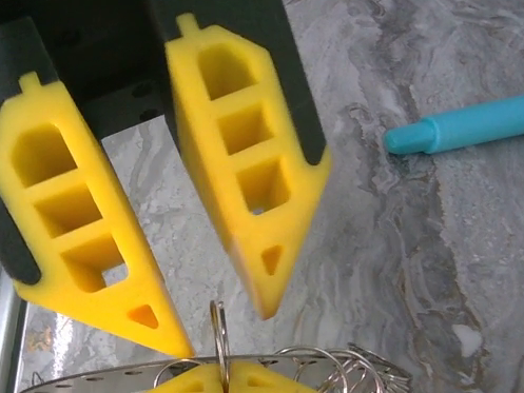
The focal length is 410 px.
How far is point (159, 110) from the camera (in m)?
0.14
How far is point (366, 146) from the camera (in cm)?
35.7
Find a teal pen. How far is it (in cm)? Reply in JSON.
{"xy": [520, 115], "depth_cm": 33.9}
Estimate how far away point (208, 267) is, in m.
0.29
